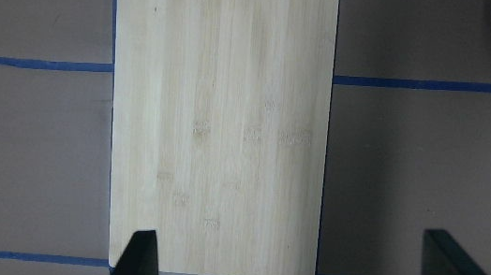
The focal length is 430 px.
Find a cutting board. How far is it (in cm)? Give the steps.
Location: (224, 72)
Edge pixels: (113, 124), (326, 138)
Size in pixels = √((326 - 113)² + (138 - 124)²) = 213 px
Real size ≈ 24.2 cm
Depth = focal length · real size / size in pixels = 430 · 24.2 / 213 = 48.9 cm
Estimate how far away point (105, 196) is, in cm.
51.5
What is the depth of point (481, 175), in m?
0.49
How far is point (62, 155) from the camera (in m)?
0.51
